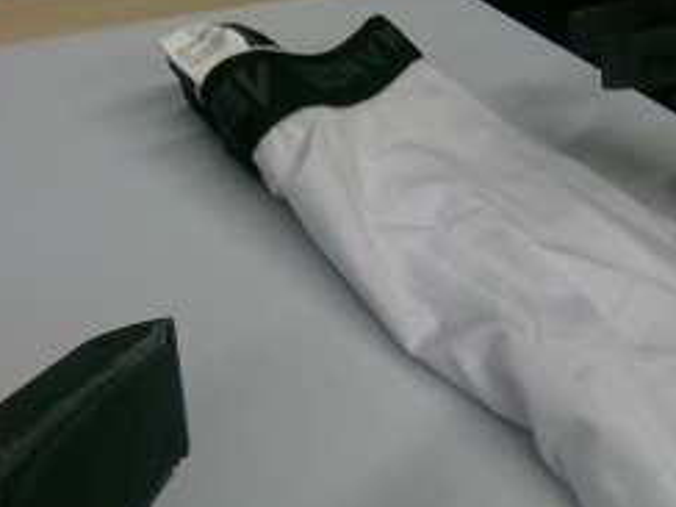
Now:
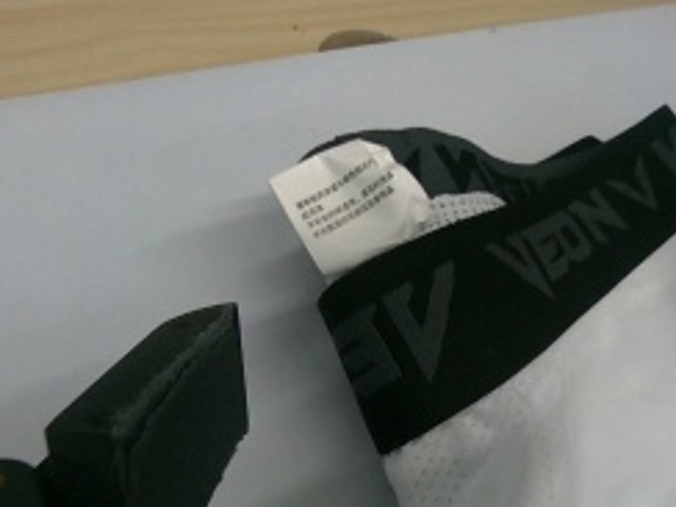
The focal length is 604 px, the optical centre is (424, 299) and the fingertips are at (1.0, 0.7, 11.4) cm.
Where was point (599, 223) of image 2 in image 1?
[352, 72]
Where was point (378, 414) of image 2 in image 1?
[242, 130]
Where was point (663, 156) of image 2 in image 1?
[382, 37]
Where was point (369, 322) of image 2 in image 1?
[229, 86]
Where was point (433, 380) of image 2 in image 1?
[266, 106]
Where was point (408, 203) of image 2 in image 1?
[236, 44]
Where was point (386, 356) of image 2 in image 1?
[240, 99]
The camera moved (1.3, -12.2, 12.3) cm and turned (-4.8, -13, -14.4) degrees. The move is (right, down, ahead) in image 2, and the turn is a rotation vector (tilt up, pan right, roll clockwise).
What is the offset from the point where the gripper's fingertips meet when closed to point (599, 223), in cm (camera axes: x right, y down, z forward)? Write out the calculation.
In image 1: (352, 72)
Lens distortion: small
With the camera's turn undone = (352, 72) rotated by (4.8, 13, 14.4) degrees = (556, 16)
Shift in y = 16 − 223 = -207 px
Pixels from centre = 16 − 299 = -283 px
Depth = (focal length × move down − pixels from centre × move ahead) / shift = (604 × (-12.2) − (-283) × 12.3) / (-207) = (-7368.8 − (-3480.9)) / (-207) = -3887.9 / (-207) = 18.8 cm
Right of the camera = (x − centre x) × depth / focal length = (599 − 424) × 18.8 / 604 = 5.4 cm
Down from the camera = (y − centre y) × depth / focal length = (223 − 299) × 18.8 / 604 = -2.4 cm
Offset = (right, down, depth) − fingertips = (5.4, -2.4, 18.8) − (1.0, 0.7, 11.4) = (4.4, -3.1, 7.4) cm
Between the fingers? no
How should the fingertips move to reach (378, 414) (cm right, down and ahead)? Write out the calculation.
In image 1: (242, 130)
Lens distortion: small
With the camera's turn undone = (242, 130) rotated by (4.8, 13, 14.4) degrees = (433, 58)
Shift in y = 58 − 414 = -356 px
Pixels from centre = 58 − 299 = -241 px
Depth = (focal length × move down − pixels from centre × move ahead) / shift = (604 × (-12.2) − (-241) × 12.3) / (-356) = (-7368.8 − (-2964.3)) / (-356) = -4404.5 / (-356) = 12.4 cm
Right of the camera = (x − centre x) × depth / focal length = (378 − 424) × 12.4 / 604 = -0.9 cm
Down from the camera = (y − centre y) × depth / focal length = (414 − 299) × 12.4 / 604 = 2.4 cm
Offset = (right, down, depth) − fingertips = (-0.9, 2.4, 12.4) − (1.0, 0.7, 11.4) = (-1.9, 1.7, 1.0) cm
Between the fingers? no
